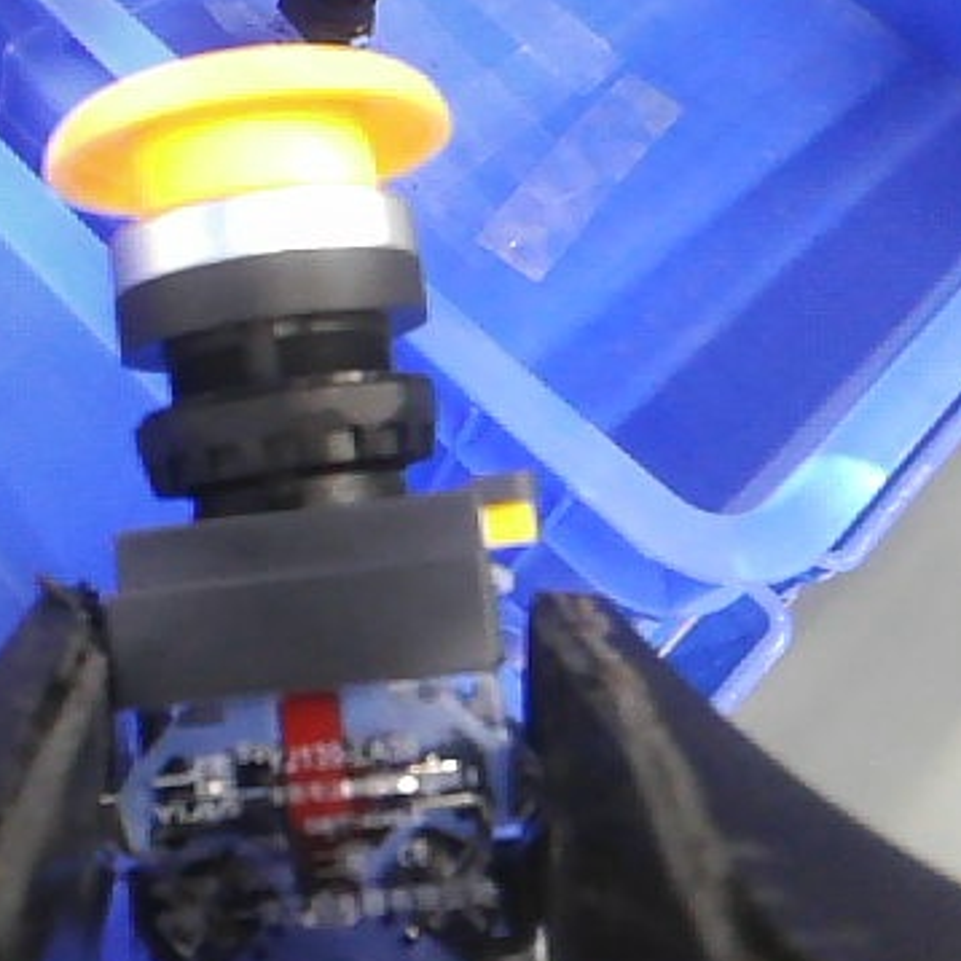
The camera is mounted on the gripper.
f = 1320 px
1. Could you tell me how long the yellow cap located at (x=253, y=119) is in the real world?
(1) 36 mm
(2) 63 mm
(1) 36 mm
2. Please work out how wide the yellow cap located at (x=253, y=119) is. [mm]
12 mm
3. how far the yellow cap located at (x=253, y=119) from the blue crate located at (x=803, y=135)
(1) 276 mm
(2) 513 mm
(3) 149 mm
(2) 513 mm
